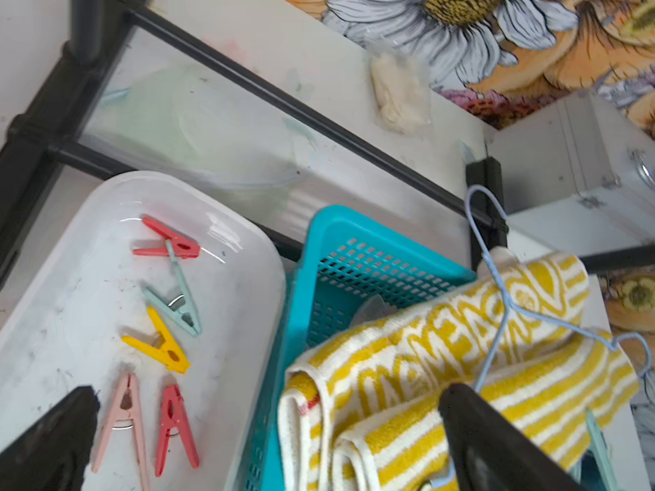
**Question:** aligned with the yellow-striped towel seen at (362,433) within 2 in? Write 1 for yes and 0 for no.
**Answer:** 0

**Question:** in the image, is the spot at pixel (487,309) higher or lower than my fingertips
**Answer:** In the image, the spot at pixel (487,309) appears higher than the fingertips.

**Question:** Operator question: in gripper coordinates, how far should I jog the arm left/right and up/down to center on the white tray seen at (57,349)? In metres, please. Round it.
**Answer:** To line the gripper up with the white tray seen at (57,349) in its own frame, it should move 0.16 m left and 0.12 m down.

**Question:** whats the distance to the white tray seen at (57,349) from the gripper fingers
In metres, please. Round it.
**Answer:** About 0.23 m from the white tray seen at (57,349).

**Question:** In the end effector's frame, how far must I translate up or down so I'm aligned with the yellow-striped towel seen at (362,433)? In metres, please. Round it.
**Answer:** In the gripper's own frame, the vertical correction needed to align with the yellow-striped towel seen at (362,433) is 0.11 m down.

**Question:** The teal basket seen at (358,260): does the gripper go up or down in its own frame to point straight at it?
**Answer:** In the gripper's frame, the vertical direction toward the teal basket seen at (358,260) is down.

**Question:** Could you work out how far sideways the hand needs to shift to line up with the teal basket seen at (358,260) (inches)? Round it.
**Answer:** Probably 3 in right.

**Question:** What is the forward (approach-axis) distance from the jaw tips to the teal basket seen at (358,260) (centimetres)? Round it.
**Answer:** 21 cm along the approach axis.

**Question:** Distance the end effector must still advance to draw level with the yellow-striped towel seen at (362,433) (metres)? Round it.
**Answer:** 0.07 m or so.

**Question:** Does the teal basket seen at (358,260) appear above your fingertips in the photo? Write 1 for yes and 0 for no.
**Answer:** 1.

